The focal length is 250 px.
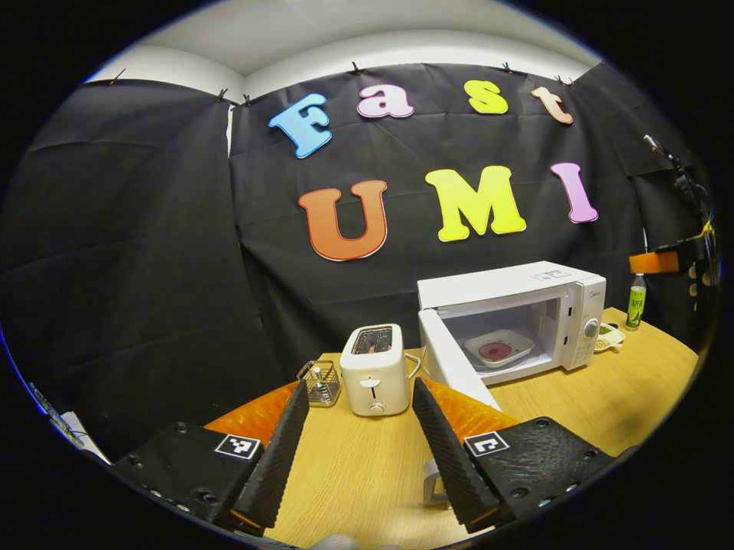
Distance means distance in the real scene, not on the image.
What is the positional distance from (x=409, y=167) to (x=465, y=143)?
25.7 cm

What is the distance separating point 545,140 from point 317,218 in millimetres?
1003

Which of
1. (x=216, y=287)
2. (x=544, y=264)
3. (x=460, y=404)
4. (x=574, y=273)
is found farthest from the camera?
(x=216, y=287)

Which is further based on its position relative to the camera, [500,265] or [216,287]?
[500,265]

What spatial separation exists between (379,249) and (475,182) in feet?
1.47

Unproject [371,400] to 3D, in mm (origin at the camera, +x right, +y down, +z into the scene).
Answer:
(10, 269, 405)

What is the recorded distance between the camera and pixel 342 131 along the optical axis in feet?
2.51

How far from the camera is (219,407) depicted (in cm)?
58.3

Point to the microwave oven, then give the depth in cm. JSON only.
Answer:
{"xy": [514, 321], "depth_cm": 55.9}

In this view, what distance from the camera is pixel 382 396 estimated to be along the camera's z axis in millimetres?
402

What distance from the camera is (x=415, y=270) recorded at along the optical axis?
0.80 meters

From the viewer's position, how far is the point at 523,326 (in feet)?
1.74

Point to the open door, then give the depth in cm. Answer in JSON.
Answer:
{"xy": [456, 370], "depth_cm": 20.6}

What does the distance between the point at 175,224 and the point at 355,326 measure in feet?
2.31

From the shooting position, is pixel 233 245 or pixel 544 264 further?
pixel 233 245

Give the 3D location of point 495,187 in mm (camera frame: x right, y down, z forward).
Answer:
(460, -358, 740)

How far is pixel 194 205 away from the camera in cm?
60.4

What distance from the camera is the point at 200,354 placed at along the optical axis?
58.2cm

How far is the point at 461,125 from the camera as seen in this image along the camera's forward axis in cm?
72.0
